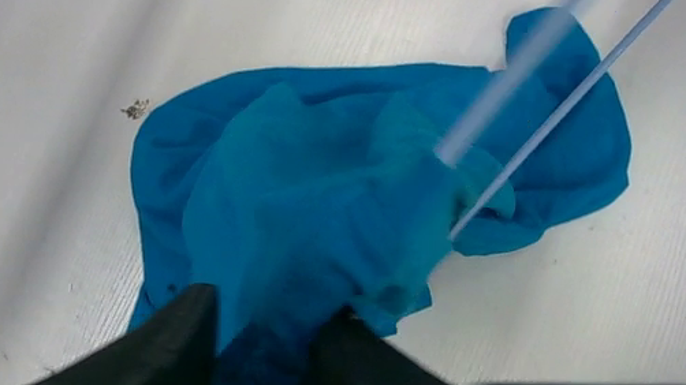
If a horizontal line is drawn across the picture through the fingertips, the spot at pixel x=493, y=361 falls below it.
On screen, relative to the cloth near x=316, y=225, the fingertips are lower.
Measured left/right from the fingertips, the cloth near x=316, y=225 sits 0.014 metres right.
